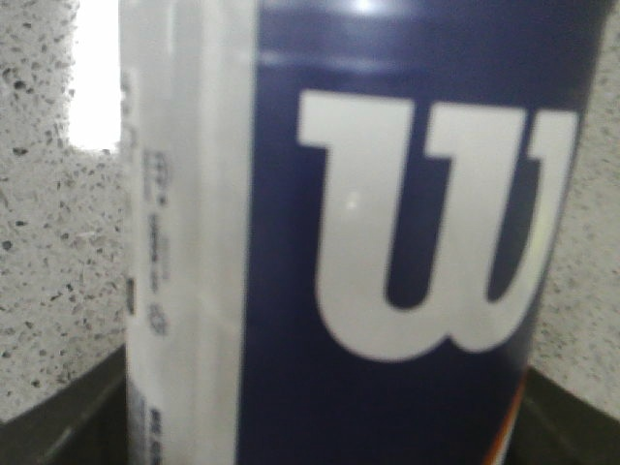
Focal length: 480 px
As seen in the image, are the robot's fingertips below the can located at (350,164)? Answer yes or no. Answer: Yes
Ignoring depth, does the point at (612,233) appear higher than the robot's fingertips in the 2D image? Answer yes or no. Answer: Yes
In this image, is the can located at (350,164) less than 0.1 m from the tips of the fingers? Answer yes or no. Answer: Yes
